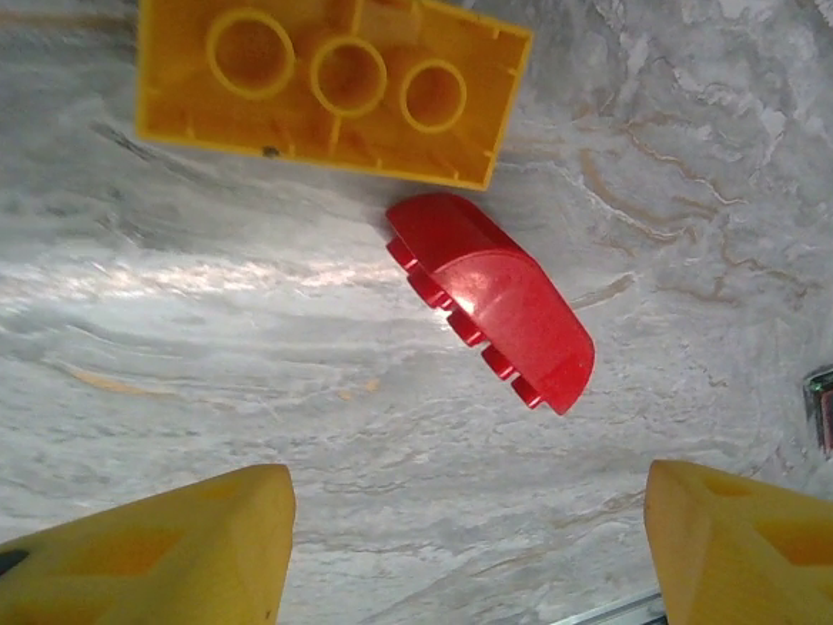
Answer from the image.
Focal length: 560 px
Q: If the red brick at column 488, row 297 is towed to the right on screen, is it being pulled toward the upturned yellow brick at column 324, row 69?
A: No.
Q: Which has less clearance from the photo's top edge, the red brick at column 488, row 297 or the upturned yellow brick at column 324, row 69?
A: The upturned yellow brick.
Q: For a person standing opposite the camera and facing it, which side of the red brick at column 488, row 297 is the upturned yellow brick at column 324, row 69 on from their point of view, left or right?
A: Right.
